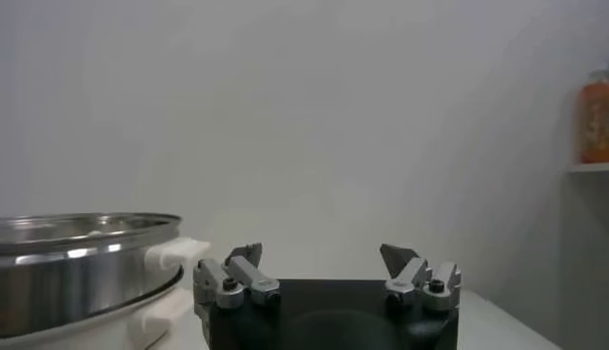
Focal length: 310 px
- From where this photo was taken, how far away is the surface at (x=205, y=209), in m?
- It's roughly 0.692 meters from the lens.
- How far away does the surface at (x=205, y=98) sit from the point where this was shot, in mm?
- Maybe 680 millimeters.
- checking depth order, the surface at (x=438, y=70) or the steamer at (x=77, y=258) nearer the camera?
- The steamer at (x=77, y=258) is nearer.
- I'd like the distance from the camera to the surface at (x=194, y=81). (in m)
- The camera is 0.677 meters from the surface at (x=194, y=81).
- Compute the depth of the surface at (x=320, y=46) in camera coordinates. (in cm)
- The surface at (x=320, y=46) sits about 69.2 centimeters away.
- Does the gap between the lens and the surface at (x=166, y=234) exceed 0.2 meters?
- yes
